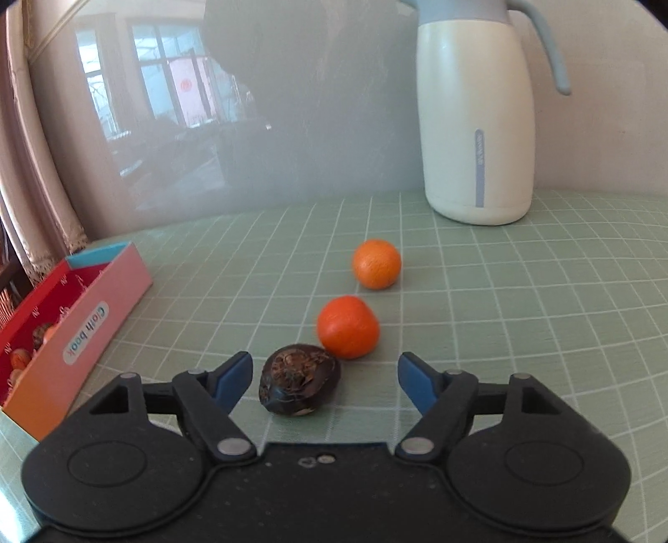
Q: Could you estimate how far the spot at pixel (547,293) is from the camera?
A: approximately 20.1 centimetres
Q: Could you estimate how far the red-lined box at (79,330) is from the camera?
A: approximately 21.9 centimetres
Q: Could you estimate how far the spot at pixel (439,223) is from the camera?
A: approximately 31.4 centimetres
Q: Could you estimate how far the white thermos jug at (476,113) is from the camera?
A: approximately 22.9 centimetres
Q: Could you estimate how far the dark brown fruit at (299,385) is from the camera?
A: approximately 15.9 centimetres
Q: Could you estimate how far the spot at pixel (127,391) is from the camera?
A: approximately 7.2 centimetres
